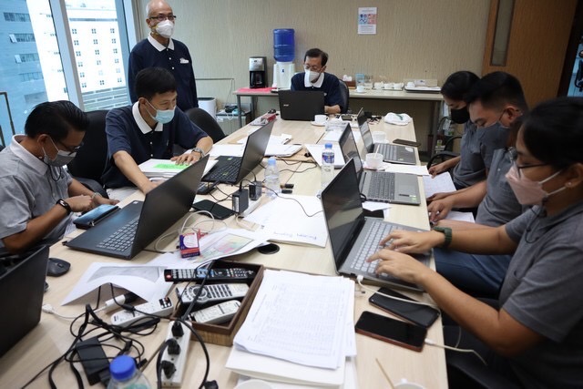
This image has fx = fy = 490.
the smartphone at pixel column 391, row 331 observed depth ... 95.0cm
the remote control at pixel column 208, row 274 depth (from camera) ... 105.3cm
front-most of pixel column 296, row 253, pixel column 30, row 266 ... Pixel column 30, row 266
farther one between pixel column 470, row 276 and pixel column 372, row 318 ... Pixel column 470, row 276
